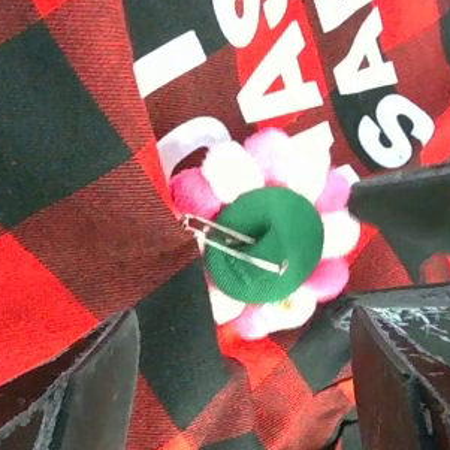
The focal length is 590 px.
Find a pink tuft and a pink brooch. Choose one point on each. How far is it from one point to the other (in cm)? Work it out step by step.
Pink tuft: at (192, 195), depth ≈ 17.6 cm
Pink brooch: at (272, 157), depth ≈ 18.4 cm
Difference in the image plane ≈ 2.7 cm
Depth difference = 18.4 − 17.6 = 0.8 cm
Straight-line distance = √(difference in the image plane² + depth difference²) = √(2.7² + 0.8²) = 2.8 cm
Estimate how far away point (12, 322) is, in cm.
15.7
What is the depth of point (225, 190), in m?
0.176
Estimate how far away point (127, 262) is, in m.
0.170
